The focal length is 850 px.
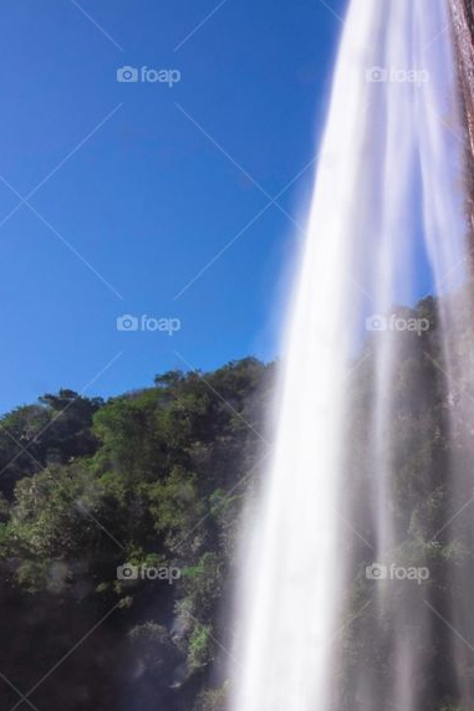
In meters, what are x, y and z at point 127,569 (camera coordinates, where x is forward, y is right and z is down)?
(25.42, -3.34, 6.56)

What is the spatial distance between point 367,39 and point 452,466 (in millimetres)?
11956

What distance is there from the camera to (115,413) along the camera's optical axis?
4208 centimetres

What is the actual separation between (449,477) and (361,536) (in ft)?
12.3

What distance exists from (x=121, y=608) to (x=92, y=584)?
4.88 feet

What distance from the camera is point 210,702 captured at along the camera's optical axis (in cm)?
2093

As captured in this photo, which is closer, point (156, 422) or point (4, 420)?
point (156, 422)

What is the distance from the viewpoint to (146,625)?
2449 cm

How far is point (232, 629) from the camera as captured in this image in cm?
2246

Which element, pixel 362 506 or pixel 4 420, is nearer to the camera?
pixel 362 506

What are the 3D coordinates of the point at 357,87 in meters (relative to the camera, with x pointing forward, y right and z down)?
(23.17, 3.17, -6.74)

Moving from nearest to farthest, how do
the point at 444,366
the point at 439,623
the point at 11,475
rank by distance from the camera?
the point at 439,623 → the point at 444,366 → the point at 11,475

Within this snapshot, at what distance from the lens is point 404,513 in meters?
24.6

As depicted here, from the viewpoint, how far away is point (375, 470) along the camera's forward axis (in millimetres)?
26276

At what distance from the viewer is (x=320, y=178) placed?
22.9 metres

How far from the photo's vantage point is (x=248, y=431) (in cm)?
3570

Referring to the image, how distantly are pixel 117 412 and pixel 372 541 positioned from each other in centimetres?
2142

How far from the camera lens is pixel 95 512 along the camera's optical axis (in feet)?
96.5

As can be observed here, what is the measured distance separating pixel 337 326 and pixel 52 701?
1323cm

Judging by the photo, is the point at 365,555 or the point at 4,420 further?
the point at 4,420

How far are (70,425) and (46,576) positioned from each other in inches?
1215

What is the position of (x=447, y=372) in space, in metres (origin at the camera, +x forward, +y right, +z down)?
(34.08, 8.50, 0.75)

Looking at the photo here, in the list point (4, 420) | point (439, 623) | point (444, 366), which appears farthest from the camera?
point (4, 420)
